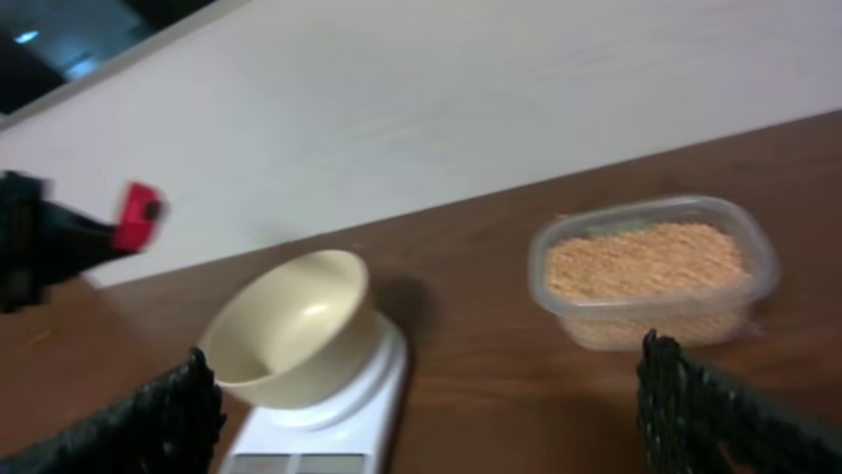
### If the photo were mistakenly rotated 180 degrees and then flipped left-to-right, which side of centre would the bowl at pixel column 287, row 344 be on, left or right?
Left.

### To hold on to the bowl at pixel column 287, row 344 for as long as possible while panning, which way should the camera go, right or left?
Left.

